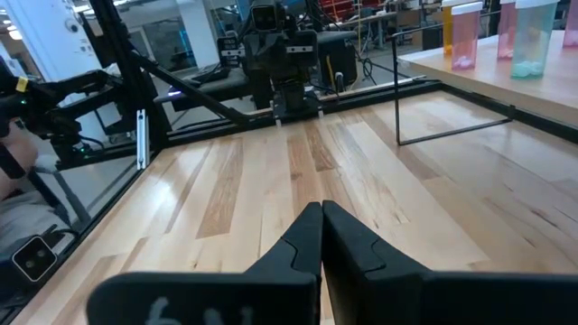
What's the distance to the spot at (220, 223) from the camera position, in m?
0.393m

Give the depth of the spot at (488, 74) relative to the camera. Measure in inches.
11.1in

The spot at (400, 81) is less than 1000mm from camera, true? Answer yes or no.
Yes

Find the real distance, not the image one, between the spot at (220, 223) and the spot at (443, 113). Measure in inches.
18.6in

